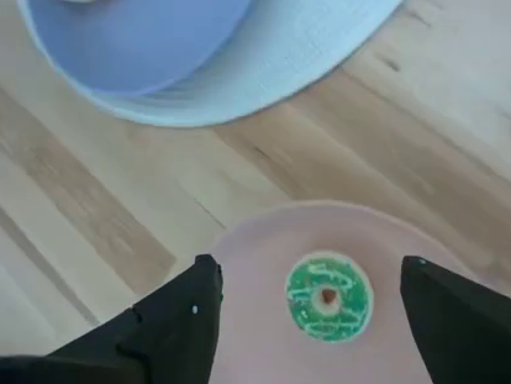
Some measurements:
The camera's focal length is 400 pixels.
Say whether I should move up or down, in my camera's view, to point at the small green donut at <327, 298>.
Down.
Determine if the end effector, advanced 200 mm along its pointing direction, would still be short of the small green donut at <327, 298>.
No.
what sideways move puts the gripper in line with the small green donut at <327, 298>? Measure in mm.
Right by 18 mm.
